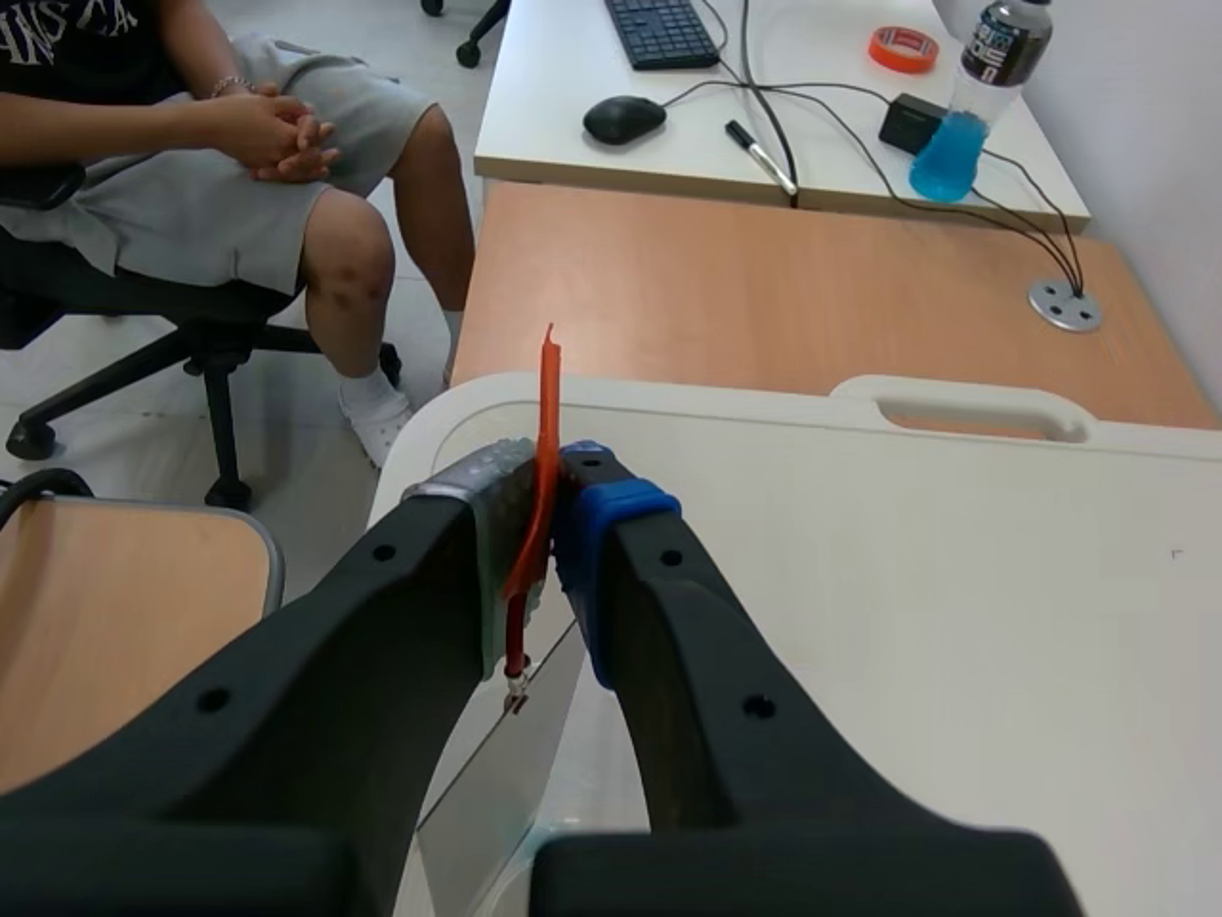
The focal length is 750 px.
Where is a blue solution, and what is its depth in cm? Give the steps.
Position in the image: (944, 170)
Edge pixels: (924, 148), (977, 166)
Span in pixels = √((977 − 924)² + (166 − 148)²) = 56 px
Physical span ≈ 5.8 cm
Depth = focal length × physical span ÷ span in pixels = 750 × 5.8 ÷ 56 = 77.7 cm
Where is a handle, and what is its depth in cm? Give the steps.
Position in the image: (951, 402)
Edge pixels: (831, 394), (1097, 420)
Span in pixels = √((1097 − 831)² + (420 − 394)²) = 267 px
Physical span ≈ 12.9 cm
Depth = focal length × physical span ÷ span in pixels = 750 × 12.9 ÷ 267 = 36.2 cm
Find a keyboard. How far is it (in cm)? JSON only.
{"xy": [663, 37], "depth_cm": 93.3}
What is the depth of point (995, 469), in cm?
33.4
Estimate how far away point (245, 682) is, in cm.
6.5
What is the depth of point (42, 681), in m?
0.45
